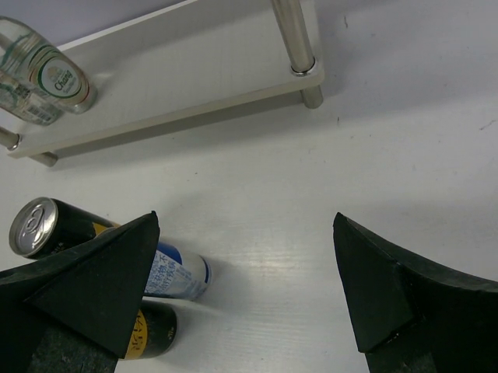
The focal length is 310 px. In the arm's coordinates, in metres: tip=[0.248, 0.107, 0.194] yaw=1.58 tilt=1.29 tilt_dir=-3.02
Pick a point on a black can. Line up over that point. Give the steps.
Black can: at (156, 324)
Spot straight below the gripper: (319, 270)
Gap right in the image: about -0.158 m
Gap up in the image: about -0.053 m
Image right, in the arm's axes = (cos(yaw), sin(yaw)) = (cos(1.58), sin(1.58)) = (-0.009, 1.000)
Image up, in the arm's axes = (-sin(yaw), cos(yaw)) = (-1.000, -0.009)
Move = gap right * image right + gap up * image up = -0.158 * (-0.009, 1.000) + (-0.053) * (-1.000, -0.009) = (0.054, -0.158) m
Goal = tip + move = (0.248, 0.107) + (0.054, -0.158) = (0.302, -0.051) m
Length of the move = sqrt(0.054^2 + (-0.158)^2) = 0.167 m
Lined up already (within 0.02 m)? 0.167 >= 0.02, so no
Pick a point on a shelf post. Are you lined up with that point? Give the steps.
Shelf post: at (291, 25)
Spot straight below the gripper: (319, 270)
Gap right in the image: about 0.014 m (measured parallel to the ground, though from here the point appears left of the landing spot)
Gap up in the image: about 0.203 m
Image right, in the arm's axes = (cos(yaw), sin(yaw)) = (cos(1.58), sin(1.58)) = (-0.009, 1.000)
Image up, in the arm's axes = (-sin(yaw), cos(yaw)) = (-1.000, -0.009)
Move = gap right * image right + gap up * image up = 0.014 * (-0.009, 1.000) + 0.203 * (-1.000, -0.009) = (-0.203, 0.012) m
Goal = tip + move = (0.248, 0.107) + (-0.203, 0.012) = (0.045, 0.119) m
Length of the move = sqrt((-0.203)^2 + 0.012^2) = 0.203 m
Lined up (within 0.02 m)? 0.203 >= 0.02, so no
